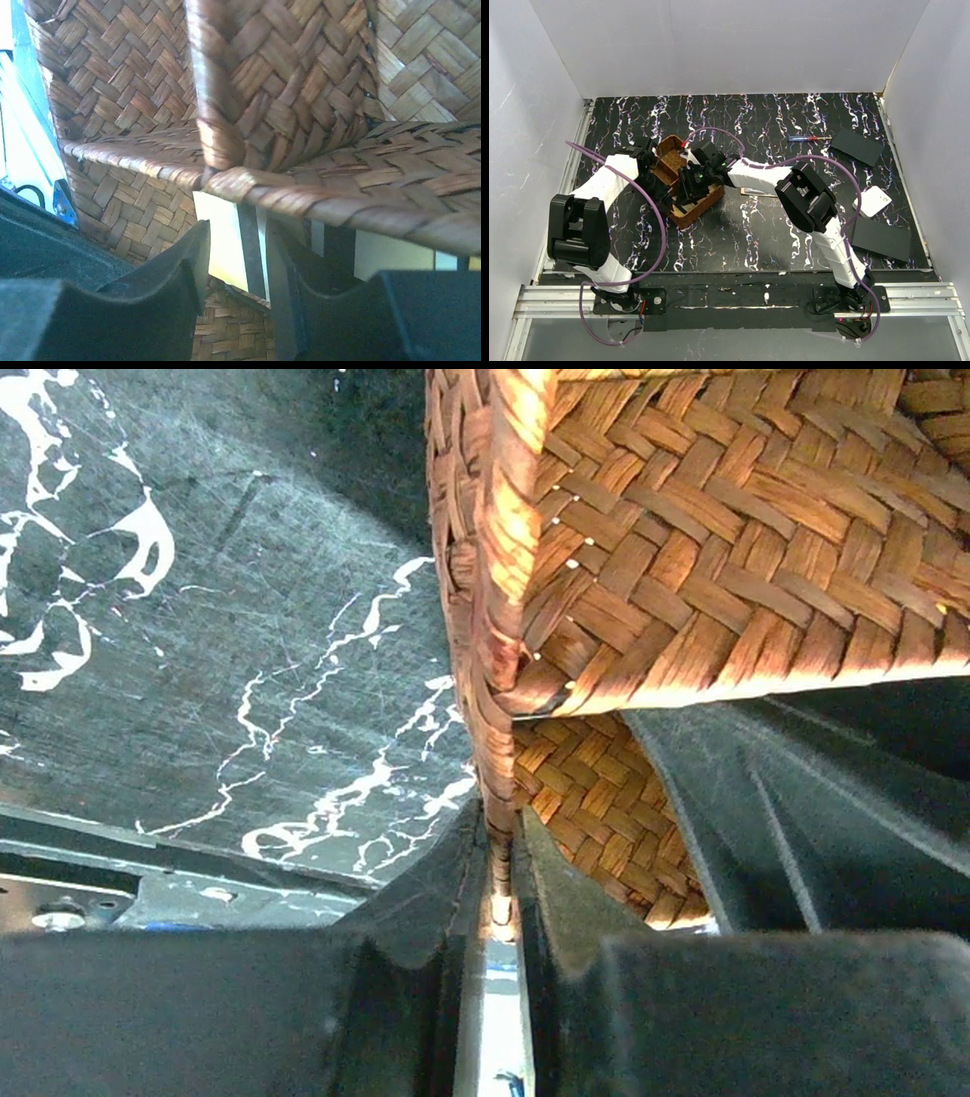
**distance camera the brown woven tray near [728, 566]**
4.0 inches

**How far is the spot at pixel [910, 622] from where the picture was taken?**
3.9 inches

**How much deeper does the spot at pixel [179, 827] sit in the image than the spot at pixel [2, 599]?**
3.9 inches

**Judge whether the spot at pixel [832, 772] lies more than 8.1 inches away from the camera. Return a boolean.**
false

